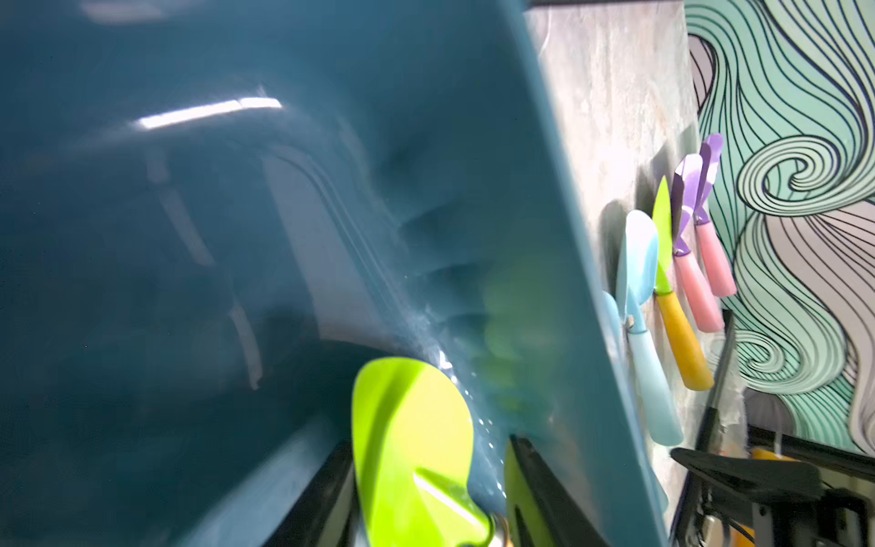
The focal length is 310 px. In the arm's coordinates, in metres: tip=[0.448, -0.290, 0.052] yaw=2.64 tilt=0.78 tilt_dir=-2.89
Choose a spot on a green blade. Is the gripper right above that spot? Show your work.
Green blade: pixel (412, 425)
Spot straight below the gripper: (408, 432)
Error right in the image ≈ 0.003 m
Error up in the image ≈ 0.001 m
Image right, in the arm's axes = (cos(yaw), sin(yaw)) = (cos(2.64), sin(2.64)) = (-0.877, 0.481)
Image up, in the arm's axes = (-sin(yaw), cos(yaw)) = (-0.481, -0.877)
Move = error right × image right + error up × image up = 0.003 × (-0.877, 0.481) + 0.001 × (-0.481, -0.877) = (-0.003, 0.001) m
Target = tip + move = (0.448, -0.290) + (-0.003, 0.001) = (0.445, -0.289) m
Length of the move = √((-0.003)² + 0.001²) = 0.003 m
Lined up (within 0.02 m)? 0.003 < 0.02, so yes
